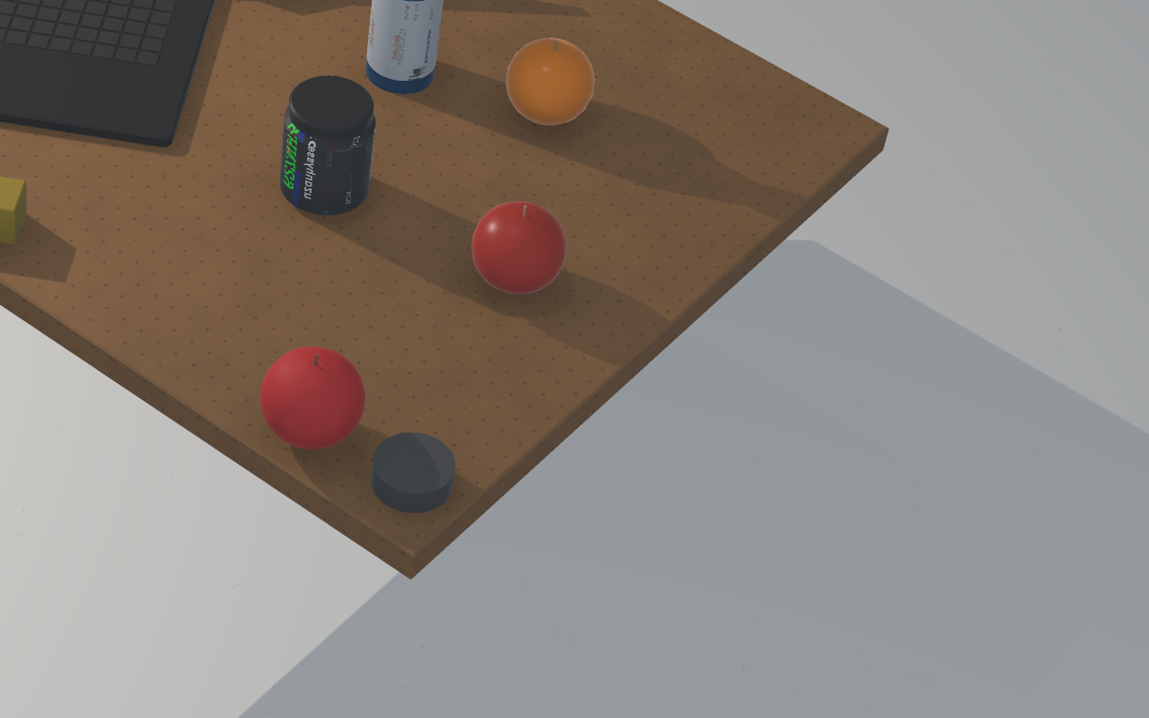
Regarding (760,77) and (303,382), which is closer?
(303,382)

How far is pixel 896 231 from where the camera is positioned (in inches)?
136.19

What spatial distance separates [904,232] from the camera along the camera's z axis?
3459mm

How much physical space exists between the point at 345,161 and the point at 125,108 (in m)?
0.220

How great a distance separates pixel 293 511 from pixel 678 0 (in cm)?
107.8

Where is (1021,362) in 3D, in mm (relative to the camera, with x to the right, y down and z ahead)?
(541, 4, 3320)

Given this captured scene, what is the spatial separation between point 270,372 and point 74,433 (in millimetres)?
1028

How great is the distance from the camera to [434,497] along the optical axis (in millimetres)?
2060

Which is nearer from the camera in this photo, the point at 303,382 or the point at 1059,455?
the point at 303,382

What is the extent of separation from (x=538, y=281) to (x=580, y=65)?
0.801ft

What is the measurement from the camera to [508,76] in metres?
2.374

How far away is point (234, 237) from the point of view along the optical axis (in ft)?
7.382

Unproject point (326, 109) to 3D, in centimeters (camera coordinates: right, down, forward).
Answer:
(-20.1, -20.3, 222.8)

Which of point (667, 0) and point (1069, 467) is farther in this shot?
point (667, 0)

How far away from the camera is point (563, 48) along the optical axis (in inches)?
93.11

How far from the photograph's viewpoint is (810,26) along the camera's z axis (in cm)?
373.2

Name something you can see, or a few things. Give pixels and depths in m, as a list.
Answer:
- jar (328,145): 2.224 m

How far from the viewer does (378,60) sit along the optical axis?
93.99 inches
